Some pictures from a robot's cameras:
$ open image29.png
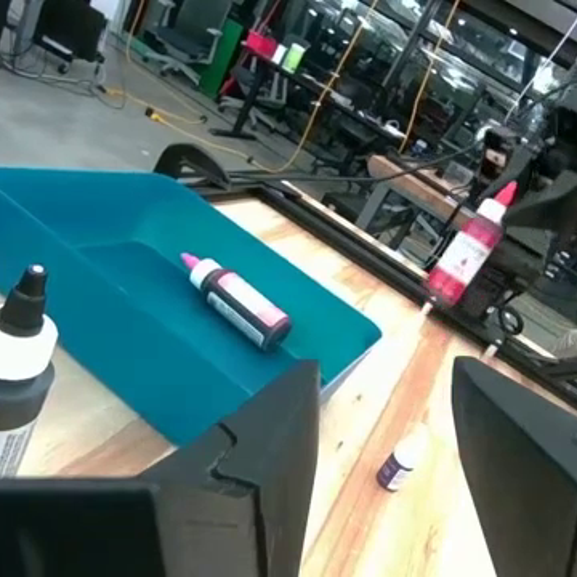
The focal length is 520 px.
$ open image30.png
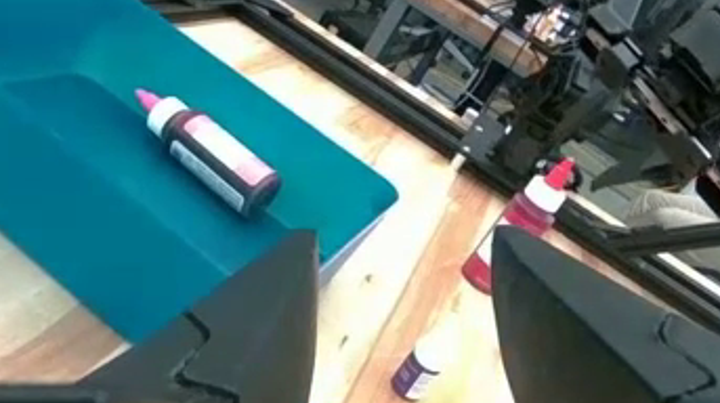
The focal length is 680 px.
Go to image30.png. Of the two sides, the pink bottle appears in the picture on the left.
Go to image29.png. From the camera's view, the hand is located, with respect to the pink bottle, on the left.
